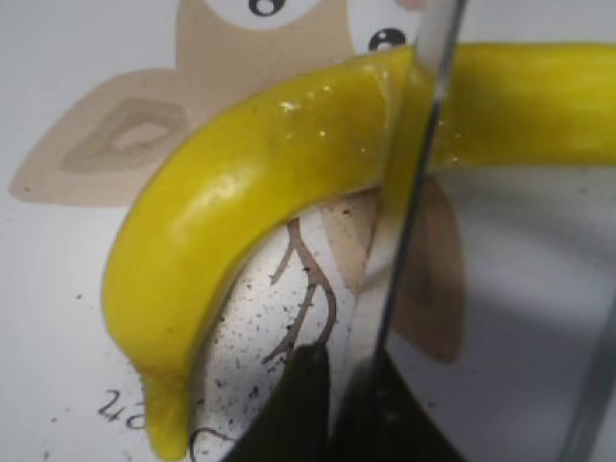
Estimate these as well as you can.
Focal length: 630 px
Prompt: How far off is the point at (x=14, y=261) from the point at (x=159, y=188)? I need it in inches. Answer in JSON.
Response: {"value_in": 2.5}

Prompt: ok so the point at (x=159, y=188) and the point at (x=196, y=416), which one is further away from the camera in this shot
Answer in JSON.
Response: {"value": "point at (x=196, y=416)"}

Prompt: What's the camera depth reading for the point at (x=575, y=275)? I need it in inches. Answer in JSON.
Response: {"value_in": 7.2}

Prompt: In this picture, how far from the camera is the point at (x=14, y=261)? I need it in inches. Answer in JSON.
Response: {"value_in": 7.6}

